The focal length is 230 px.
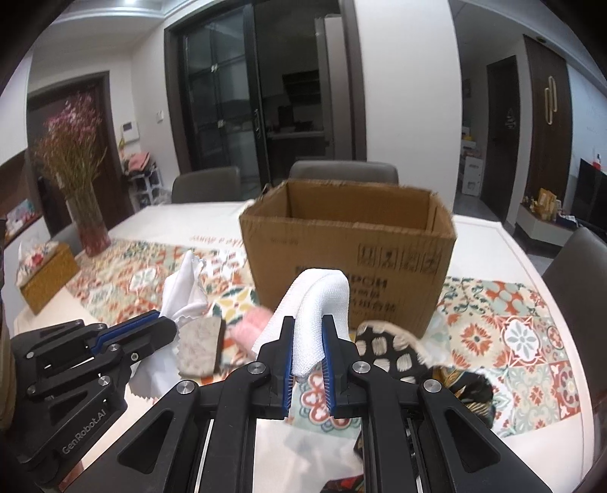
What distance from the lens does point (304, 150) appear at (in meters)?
3.27

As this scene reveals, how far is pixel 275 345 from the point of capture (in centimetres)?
9.2

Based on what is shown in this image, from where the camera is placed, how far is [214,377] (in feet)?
0.80

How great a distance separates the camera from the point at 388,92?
1.03 m

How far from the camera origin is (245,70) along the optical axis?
1227 millimetres

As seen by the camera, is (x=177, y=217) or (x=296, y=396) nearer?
(x=296, y=396)

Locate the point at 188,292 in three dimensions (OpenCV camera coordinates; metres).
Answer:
(-0.082, 0.022, 0.146)

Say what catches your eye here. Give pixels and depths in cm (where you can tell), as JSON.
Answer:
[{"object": "open cardboard box", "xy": [349, 258], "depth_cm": 23.0}, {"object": "grey floral pouch", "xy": [199, 350], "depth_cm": 26.6}, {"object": "woven tissue box", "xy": [45, 273]}, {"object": "folded white textured towel", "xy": [318, 299], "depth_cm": 12.0}]

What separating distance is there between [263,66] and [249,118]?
7.685 ft

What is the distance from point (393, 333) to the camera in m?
0.23

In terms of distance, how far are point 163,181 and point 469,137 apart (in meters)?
4.29

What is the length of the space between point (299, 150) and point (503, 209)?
117.80 inches

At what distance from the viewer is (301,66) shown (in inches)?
101.67

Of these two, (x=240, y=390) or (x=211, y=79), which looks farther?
(x=211, y=79)

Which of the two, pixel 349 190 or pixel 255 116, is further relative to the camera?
pixel 255 116

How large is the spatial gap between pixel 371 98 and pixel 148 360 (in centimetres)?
147.8

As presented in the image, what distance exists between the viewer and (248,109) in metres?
1.42

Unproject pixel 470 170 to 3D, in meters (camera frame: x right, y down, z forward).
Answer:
(2.377, -1.323, 2.605)
